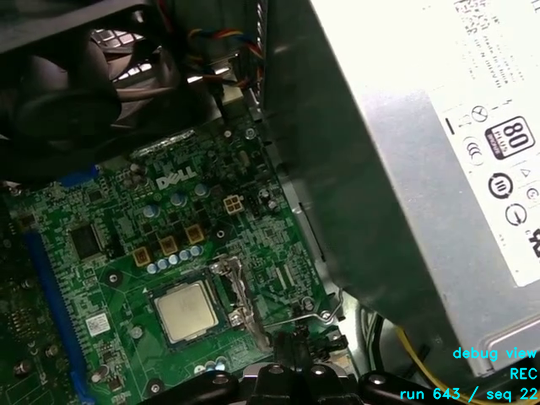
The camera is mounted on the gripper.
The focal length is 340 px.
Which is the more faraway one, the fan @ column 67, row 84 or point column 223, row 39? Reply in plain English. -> The more distant is point column 223, row 39.
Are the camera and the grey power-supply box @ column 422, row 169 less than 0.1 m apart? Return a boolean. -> True
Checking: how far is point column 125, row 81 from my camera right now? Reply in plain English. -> Around 0.169 m.
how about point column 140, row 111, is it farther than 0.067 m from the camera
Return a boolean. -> True
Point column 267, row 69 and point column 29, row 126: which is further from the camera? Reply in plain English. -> That's point column 267, row 69.
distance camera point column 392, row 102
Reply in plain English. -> Maybe 0.086 m.
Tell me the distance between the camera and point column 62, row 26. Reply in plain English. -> It's 0.084 m away.
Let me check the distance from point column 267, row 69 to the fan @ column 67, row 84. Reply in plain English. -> 0.091 m or so.
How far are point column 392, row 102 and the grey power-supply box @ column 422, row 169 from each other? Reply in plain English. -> My estimate is 0.019 m.
